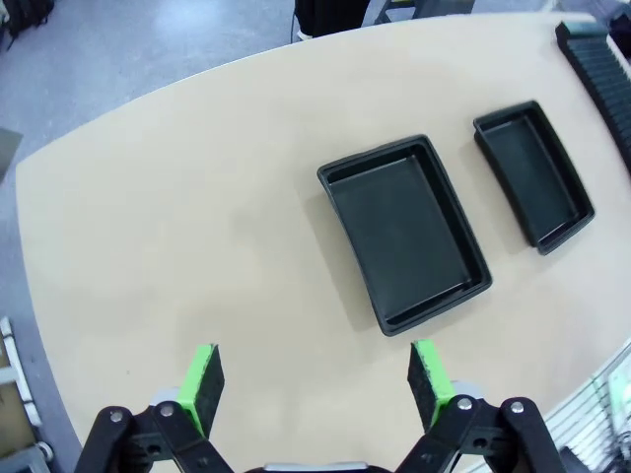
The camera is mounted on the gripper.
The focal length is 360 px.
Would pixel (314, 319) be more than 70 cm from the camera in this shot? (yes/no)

No

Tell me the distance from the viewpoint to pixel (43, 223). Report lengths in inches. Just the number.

14.2

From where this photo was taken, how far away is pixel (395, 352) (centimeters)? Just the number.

37.1

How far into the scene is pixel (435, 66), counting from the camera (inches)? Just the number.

17.3

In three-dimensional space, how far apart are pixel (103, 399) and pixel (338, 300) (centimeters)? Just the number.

30.3

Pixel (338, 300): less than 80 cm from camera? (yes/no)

Yes

